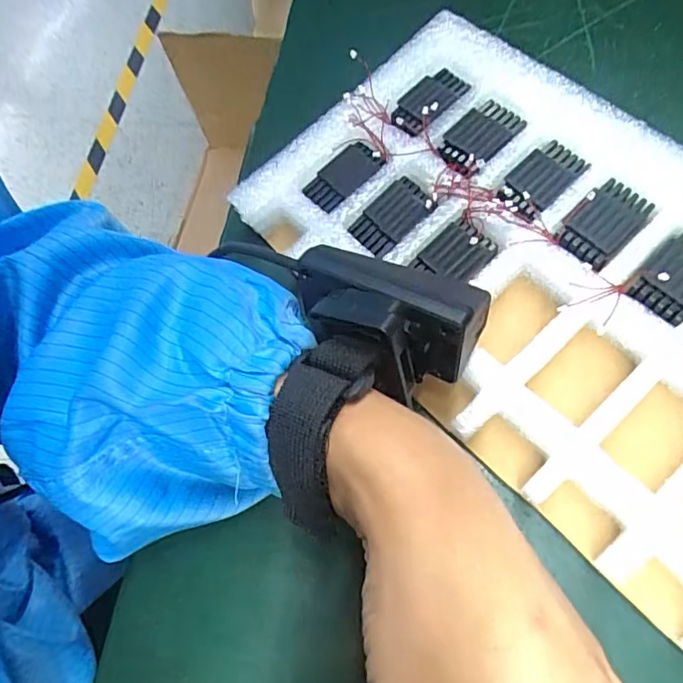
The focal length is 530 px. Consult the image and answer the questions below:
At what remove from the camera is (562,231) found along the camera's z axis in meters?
0.223

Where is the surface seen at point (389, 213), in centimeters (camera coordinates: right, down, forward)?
(2.2, -5.8, 24.1)

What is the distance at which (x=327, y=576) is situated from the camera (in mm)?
210

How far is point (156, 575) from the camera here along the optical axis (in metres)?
0.219

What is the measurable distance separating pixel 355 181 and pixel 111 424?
150 mm

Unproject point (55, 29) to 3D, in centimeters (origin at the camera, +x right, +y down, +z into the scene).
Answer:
(-84.2, -91.7, 159.0)

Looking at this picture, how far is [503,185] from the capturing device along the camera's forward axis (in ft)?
0.767

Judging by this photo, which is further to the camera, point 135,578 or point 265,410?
point 135,578

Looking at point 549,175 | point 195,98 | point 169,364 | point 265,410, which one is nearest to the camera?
point 265,410

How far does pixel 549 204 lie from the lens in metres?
0.228

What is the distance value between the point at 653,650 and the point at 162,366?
20.0 centimetres

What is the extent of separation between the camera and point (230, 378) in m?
0.178

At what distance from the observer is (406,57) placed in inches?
10.80

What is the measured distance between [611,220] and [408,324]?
110 mm

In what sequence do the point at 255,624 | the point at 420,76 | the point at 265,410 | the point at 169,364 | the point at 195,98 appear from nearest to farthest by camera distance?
1. the point at 265,410
2. the point at 169,364
3. the point at 255,624
4. the point at 420,76
5. the point at 195,98

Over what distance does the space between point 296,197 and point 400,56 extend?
9.7 cm

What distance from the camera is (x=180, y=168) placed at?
1448mm

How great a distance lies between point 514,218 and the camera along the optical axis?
0.740 feet

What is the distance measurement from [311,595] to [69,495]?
0.098 m

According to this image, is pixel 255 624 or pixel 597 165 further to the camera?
pixel 597 165

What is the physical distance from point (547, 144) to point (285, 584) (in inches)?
8.74

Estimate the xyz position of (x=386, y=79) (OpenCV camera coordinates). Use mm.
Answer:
(22, -131, 265)

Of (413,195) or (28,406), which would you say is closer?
(28,406)
